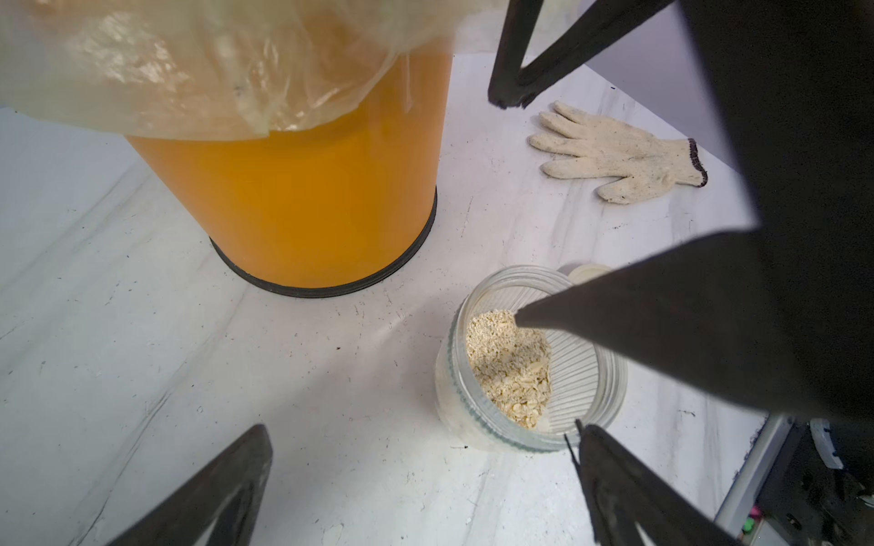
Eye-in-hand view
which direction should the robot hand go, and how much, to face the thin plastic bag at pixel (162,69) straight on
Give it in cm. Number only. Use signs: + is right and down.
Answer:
(-7.0, -9.5)
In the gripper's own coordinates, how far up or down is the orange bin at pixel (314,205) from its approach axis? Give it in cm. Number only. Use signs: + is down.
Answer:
-3.7
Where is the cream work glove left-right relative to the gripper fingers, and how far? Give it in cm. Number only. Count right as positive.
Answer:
+23.8
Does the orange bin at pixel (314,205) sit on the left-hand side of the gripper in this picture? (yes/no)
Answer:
yes
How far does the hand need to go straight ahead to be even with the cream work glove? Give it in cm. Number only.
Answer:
35.6
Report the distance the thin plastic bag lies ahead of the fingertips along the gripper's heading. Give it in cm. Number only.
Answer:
3.0
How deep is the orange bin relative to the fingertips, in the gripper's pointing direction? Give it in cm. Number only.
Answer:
11.5
